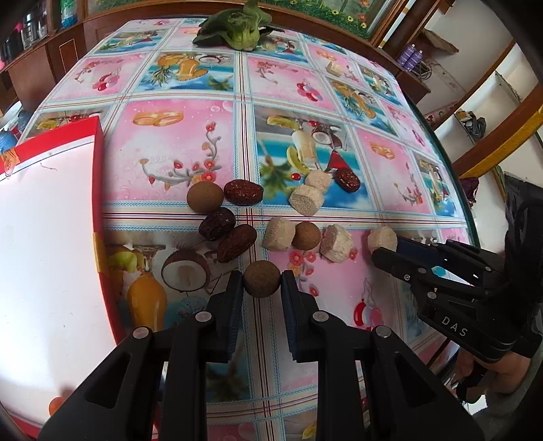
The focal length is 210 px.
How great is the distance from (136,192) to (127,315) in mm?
93

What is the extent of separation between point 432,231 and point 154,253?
34.0cm

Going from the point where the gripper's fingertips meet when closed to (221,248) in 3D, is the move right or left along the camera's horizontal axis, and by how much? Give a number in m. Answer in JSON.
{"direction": "left", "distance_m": 0.026}

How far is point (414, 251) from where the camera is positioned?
150 mm

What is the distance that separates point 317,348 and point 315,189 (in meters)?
0.120

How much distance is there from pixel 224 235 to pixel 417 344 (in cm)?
24.0

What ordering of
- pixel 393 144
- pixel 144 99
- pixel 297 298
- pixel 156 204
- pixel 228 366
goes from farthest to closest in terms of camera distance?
pixel 393 144 → pixel 144 99 → pixel 156 204 → pixel 228 366 → pixel 297 298

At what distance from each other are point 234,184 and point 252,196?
1.6 centimetres

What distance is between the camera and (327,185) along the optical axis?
17.6cm

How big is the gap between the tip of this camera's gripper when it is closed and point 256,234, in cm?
3.0

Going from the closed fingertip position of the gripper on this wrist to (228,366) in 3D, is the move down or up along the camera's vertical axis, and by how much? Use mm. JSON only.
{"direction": "down", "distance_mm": 62}

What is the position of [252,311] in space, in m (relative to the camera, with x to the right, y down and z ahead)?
(-0.006, 0.061, 0.134)

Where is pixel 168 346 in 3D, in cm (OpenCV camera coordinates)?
(-3.6, 4.8, 6.4)

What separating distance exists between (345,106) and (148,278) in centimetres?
33.7

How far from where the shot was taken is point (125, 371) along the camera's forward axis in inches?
1.86

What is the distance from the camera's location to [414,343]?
0.155 metres

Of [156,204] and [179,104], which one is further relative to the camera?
[179,104]

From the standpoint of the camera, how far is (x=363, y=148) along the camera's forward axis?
23.8 cm

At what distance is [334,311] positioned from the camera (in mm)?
149

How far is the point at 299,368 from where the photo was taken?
125 millimetres

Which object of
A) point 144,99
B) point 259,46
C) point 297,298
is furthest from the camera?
point 259,46

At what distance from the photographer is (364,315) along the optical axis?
0.505 feet

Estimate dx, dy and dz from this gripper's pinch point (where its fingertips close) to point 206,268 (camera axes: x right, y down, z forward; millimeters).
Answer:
(-37, -3, 7)

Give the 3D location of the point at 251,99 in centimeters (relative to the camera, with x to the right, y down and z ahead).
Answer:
(-1.2, -14.5, 21.5)

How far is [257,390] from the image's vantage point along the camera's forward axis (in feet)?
0.367

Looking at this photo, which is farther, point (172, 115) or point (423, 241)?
point (423, 241)
